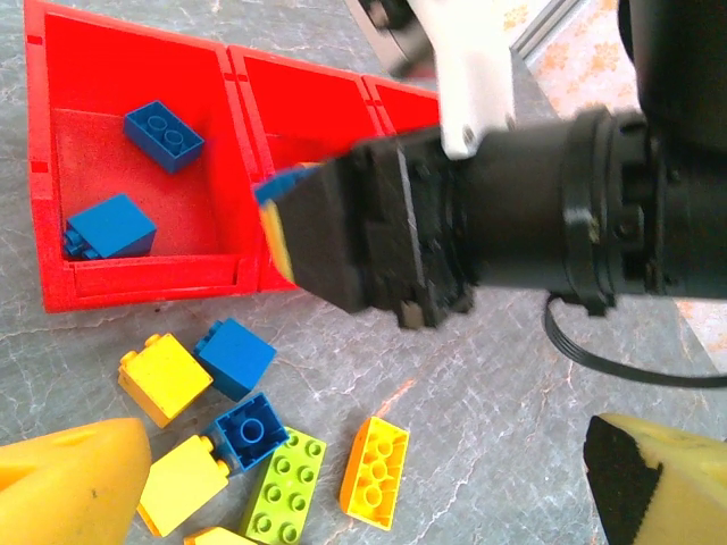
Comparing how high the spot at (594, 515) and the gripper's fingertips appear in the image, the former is lower.
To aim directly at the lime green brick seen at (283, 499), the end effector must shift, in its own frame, down.
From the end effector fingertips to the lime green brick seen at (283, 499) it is 19.7 cm.
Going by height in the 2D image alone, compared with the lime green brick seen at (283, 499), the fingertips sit higher.
